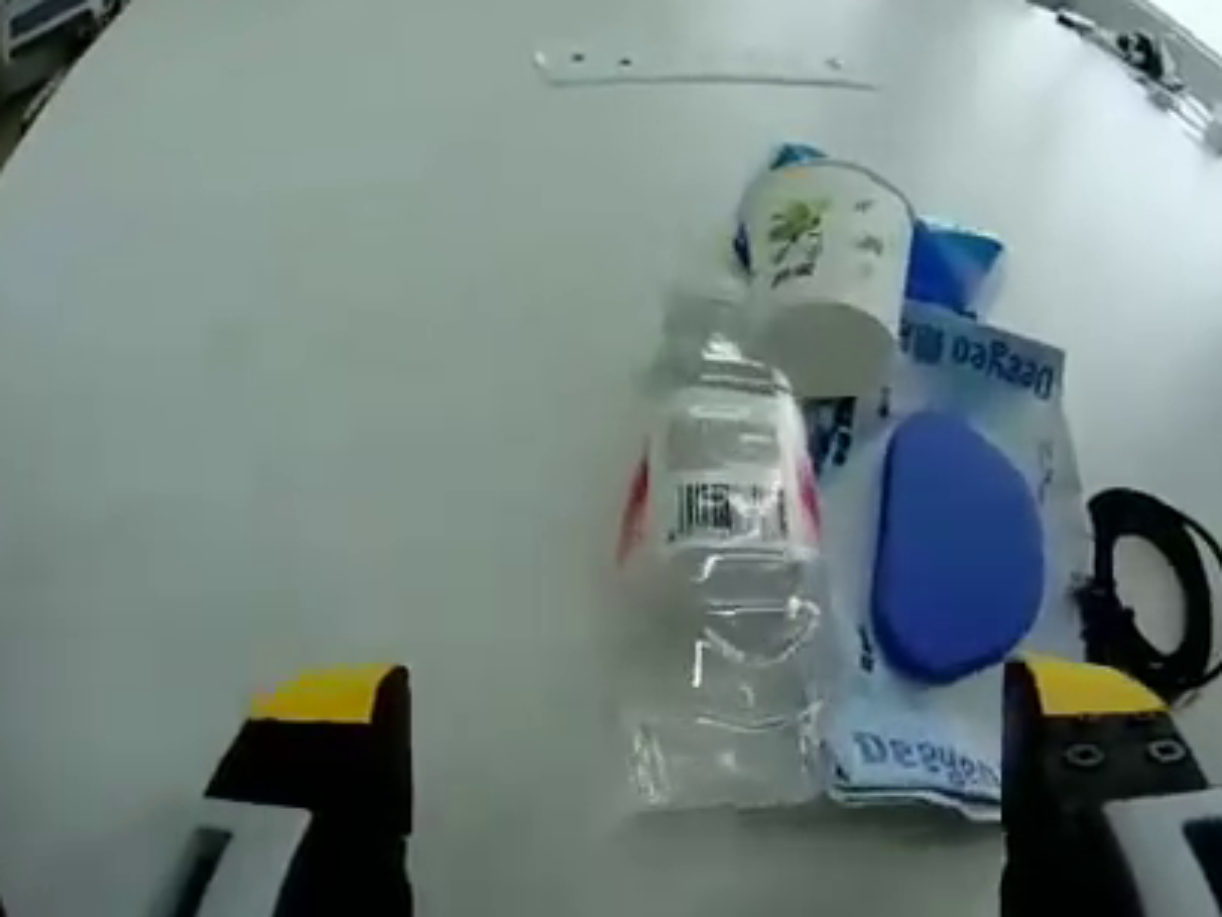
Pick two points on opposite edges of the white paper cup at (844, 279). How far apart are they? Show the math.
Real size ≈ 5.6 cm
Opposite edges: (751, 279), (902, 279)
Size in the image = 902 - 751 = 151 px
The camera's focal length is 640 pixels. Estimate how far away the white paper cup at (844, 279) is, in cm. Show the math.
Depth = focal length · real size / size in the image = 640 · 5.6 / 151 = 23.7 cm
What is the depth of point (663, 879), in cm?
14.0
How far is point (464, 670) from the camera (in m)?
0.165
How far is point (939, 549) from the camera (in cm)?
21.3
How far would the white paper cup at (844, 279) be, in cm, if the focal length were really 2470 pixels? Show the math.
Depth = focal length · real size / size in the image = 2470 · 5.6 / 151 = 91.6 cm
